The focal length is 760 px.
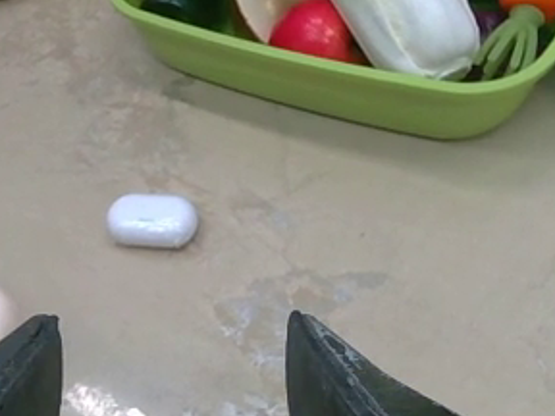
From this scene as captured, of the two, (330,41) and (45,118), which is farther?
(45,118)

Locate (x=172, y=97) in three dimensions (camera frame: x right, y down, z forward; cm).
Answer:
(-8.9, -9.2, 63.2)

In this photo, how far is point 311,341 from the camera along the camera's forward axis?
0.12m

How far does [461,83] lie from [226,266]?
0.20 meters

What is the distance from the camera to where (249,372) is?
0.48 metres

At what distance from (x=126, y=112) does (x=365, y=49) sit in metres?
0.21

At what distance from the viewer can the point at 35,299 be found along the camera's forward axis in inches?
20.81

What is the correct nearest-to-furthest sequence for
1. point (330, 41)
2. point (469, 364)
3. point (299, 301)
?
point (469, 364)
point (299, 301)
point (330, 41)

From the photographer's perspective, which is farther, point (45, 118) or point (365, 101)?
point (45, 118)

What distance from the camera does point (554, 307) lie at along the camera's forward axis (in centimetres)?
49.4

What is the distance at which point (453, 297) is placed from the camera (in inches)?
19.84

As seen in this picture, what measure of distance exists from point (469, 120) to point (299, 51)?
128 millimetres

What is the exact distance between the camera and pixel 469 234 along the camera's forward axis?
0.53 metres

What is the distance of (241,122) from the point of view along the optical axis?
1.994ft

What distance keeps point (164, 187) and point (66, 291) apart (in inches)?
4.34

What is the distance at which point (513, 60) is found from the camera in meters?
0.52

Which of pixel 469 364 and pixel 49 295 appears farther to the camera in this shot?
pixel 49 295

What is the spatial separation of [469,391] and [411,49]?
0.22 m

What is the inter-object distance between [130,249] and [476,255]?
0.24 metres

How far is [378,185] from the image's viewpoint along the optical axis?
1.839 feet

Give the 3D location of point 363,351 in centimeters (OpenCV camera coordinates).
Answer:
(5.3, 9.1, 48.7)

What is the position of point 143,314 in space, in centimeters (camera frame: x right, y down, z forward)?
(-9.3, 7.4, 51.4)

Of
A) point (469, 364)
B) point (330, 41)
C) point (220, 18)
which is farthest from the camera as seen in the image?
point (220, 18)
